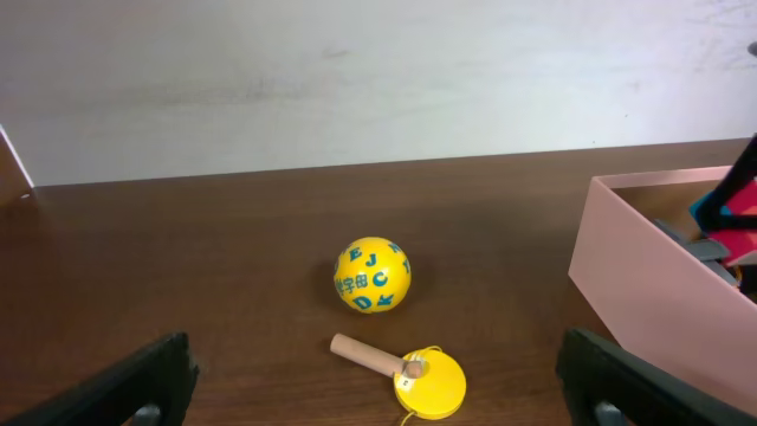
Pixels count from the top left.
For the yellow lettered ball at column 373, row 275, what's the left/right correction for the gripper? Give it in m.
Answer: For the yellow lettered ball at column 373, row 275: 0.004 m to the left.
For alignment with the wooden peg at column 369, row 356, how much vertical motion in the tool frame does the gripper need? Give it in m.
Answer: Should be 0.146 m down.
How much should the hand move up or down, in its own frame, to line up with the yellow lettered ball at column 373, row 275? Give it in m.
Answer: For the arm to point straight at the yellow lettered ball at column 373, row 275, its up/down shift in the tool frame is 0.104 m down.
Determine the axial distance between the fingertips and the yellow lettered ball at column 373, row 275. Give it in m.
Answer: The yellow lettered ball at column 373, row 275: 0.179 m.
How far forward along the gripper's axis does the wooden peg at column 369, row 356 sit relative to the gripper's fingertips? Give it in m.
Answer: The wooden peg at column 369, row 356 is 0.136 m ahead.
